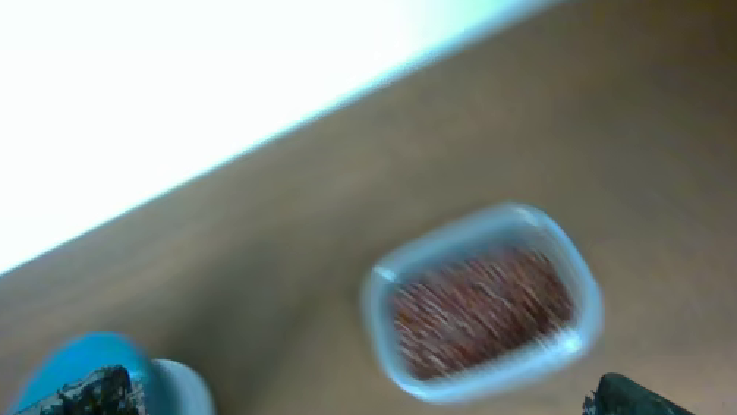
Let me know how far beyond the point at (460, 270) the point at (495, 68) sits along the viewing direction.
Around 6.2 inches

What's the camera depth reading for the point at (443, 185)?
Around 19.6 inches

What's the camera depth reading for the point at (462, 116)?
Around 21.1 inches

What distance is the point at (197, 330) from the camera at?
Around 20.6 inches

